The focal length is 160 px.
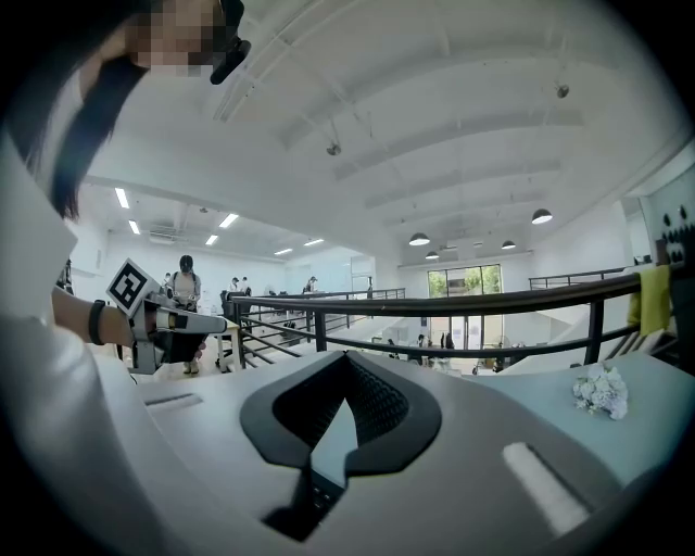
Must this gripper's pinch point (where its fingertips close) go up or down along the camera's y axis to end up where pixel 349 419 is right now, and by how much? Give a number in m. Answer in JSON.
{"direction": "down", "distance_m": 0.302}

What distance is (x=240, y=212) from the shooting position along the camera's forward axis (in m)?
2.044

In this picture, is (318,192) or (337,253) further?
(337,253)

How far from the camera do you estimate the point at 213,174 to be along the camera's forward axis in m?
1.646

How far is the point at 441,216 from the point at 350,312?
4.656m

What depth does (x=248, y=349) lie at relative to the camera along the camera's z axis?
150.8 cm

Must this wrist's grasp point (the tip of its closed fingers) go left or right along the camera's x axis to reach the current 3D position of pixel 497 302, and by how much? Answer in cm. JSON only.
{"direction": "right", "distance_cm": 55.7}

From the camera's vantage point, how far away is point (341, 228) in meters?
3.768

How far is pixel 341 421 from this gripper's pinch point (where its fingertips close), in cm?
36.3

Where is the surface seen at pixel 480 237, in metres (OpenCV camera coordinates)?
(4.575, -1.201, 4.717)

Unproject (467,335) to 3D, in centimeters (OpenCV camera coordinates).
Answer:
(481.6, 255.2, 553.8)

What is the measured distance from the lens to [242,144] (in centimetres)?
185.6

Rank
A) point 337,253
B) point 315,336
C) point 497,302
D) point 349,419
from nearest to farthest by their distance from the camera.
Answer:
1. point 349,419
2. point 497,302
3. point 315,336
4. point 337,253

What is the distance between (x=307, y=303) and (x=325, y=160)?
2.857 meters

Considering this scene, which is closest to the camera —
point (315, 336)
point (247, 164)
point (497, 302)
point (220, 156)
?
point (497, 302)

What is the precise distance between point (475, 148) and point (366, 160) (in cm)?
214.1

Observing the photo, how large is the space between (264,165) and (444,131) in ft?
10.067

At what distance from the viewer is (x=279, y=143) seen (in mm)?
2277

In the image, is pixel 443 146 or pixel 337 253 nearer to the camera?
pixel 443 146

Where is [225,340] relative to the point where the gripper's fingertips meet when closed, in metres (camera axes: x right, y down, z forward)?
(-1.770, 0.939, 1.839)

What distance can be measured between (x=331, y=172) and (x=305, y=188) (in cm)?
73.6

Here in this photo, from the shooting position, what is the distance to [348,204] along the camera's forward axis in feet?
12.573

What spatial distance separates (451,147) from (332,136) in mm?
2168

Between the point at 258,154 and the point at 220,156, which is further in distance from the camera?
the point at 258,154

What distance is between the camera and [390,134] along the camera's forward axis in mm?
2220

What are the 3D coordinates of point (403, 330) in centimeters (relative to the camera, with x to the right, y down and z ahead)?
(225.8, 240.8, 631.9)

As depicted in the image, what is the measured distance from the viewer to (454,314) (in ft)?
1.870
